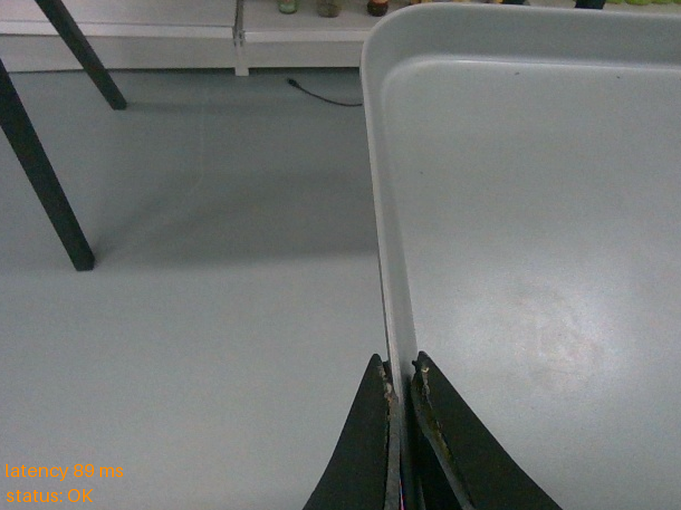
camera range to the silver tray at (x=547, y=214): 12.8 centimeters
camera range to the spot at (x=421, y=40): 16.2 centimeters
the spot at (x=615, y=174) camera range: 13.9 centimeters
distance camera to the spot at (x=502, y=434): 9.4 centimeters
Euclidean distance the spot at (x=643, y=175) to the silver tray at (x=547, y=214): 4.0 centimeters
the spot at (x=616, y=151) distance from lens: 14.5 centimeters
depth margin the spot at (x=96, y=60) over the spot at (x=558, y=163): 102.7 centimeters
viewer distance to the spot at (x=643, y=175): 13.9 centimeters
